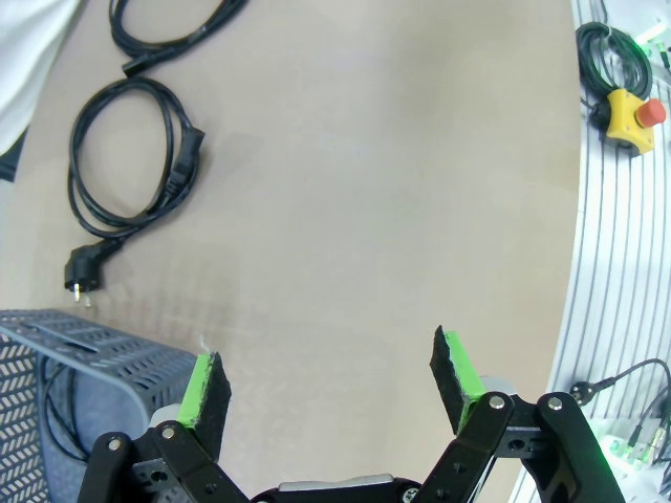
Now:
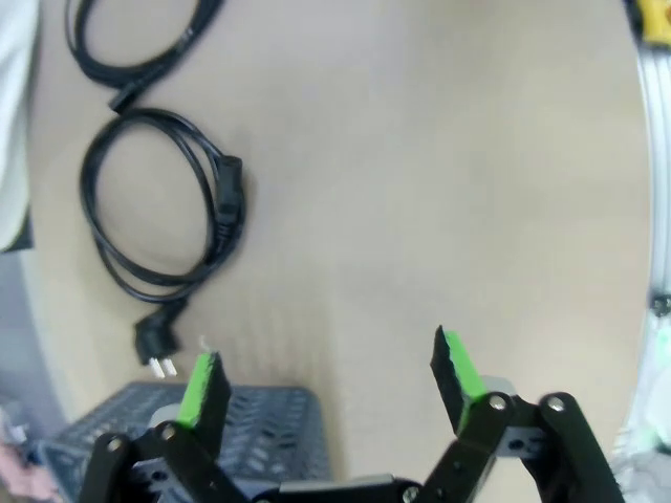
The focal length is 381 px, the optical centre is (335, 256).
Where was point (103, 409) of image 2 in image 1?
[17, 310]
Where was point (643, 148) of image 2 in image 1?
[569, 213]
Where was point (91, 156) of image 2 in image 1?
[93, 104]
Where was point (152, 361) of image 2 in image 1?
[74, 285]
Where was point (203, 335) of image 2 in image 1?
[125, 279]
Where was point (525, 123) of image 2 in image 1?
[453, 165]
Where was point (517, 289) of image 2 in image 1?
[414, 311]
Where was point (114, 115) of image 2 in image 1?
[123, 77]
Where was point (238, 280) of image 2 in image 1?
[170, 236]
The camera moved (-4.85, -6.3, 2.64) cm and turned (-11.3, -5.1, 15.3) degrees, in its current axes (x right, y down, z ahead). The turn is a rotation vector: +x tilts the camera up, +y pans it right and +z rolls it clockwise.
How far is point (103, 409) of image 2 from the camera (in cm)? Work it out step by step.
Same point in image 1: (17, 310)
Lens distortion: too large to triangulate
Depth ≈ 26.3 cm
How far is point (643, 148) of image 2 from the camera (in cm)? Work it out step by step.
Same point in image 1: (569, 213)
Lens distortion: too large to triangulate
Depth ≈ 24.3 cm
